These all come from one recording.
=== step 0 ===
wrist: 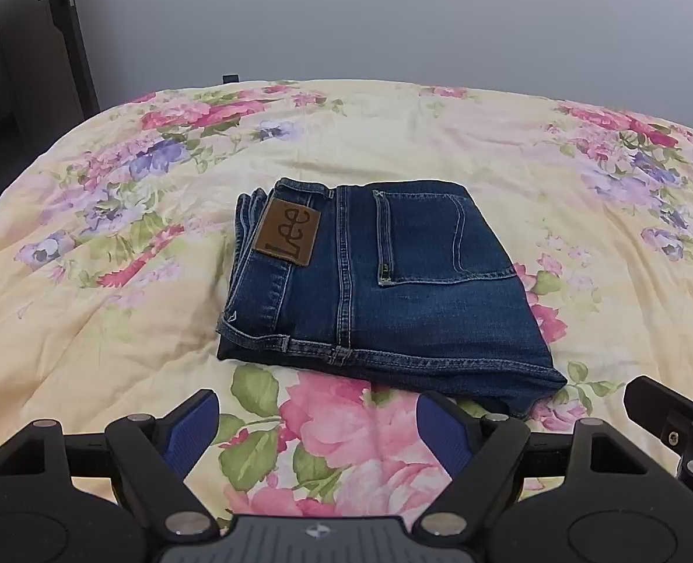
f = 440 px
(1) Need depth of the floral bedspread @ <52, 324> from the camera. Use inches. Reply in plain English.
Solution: The photo places the floral bedspread @ <52, 324> at a depth of 13.2in.
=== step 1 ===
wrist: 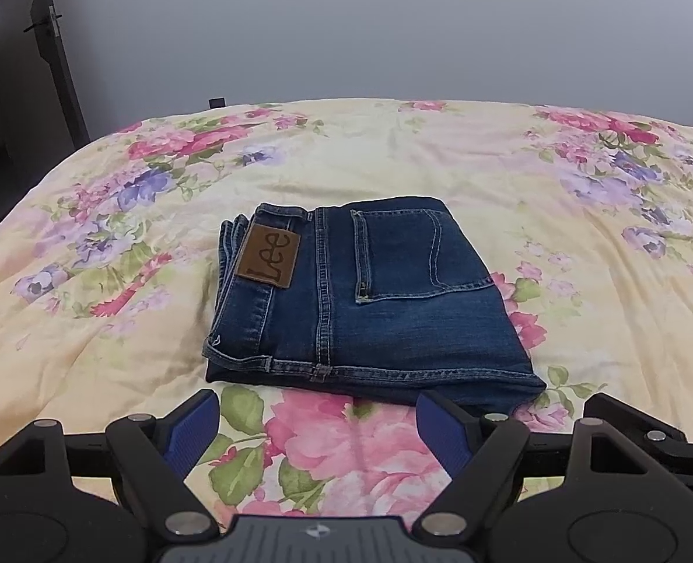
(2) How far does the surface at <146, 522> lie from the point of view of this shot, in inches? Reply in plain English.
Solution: The z-distance from the camera to the surface at <146, 522> is 2.4in.
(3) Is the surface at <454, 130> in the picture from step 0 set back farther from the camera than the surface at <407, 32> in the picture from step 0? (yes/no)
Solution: No
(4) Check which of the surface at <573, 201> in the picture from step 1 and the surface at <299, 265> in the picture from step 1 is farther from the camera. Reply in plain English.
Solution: Between the surface at <299, 265> in the picture from step 1 and the surface at <573, 201> in the picture from step 1, the one that lies farther from the camera is the surface at <573, 201> in the picture from step 1.
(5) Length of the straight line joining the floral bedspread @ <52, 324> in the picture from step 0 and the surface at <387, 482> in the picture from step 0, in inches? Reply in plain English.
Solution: The estimated distance from the surface at <387, 482> in the picture from step 0 to the floral bedspread @ <52, 324> in the picture from step 0 is 12.7in.
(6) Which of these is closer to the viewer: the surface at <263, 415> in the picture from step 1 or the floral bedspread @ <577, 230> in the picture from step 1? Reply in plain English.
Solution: Of the surface at <263, 415> in the picture from step 1 and the floral bedspread @ <577, 230> in the picture from step 1, the camera is closer to the surface at <263, 415> in the picture from step 1.
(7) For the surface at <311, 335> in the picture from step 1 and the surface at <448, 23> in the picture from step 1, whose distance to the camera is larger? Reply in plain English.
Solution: Between the surface at <311, 335> in the picture from step 1 and the surface at <448, 23> in the picture from step 1, the one lying at greater depth is the surface at <448, 23> in the picture from step 1.
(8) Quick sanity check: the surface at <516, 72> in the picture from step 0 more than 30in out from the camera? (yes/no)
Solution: Yes
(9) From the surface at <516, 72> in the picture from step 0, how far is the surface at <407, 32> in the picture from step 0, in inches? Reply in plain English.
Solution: The distance of the surface at <516, 72> in the picture from step 0 from the surface at <407, 32> in the picture from step 0 is about 19.8in.
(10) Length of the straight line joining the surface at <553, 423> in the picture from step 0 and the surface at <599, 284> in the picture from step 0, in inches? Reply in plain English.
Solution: The Euclidean distance from the surface at <553, 423> in the picture from step 0 to the surface at <599, 284> in the picture from step 0 measures 7.2in.
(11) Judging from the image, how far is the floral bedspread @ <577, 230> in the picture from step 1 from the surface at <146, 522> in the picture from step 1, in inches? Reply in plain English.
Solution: The straight-line distance between the floral bedspread @ <577, 230> in the picture from step 1 and the surface at <146, 522> in the picture from step 1 is 21.5in.
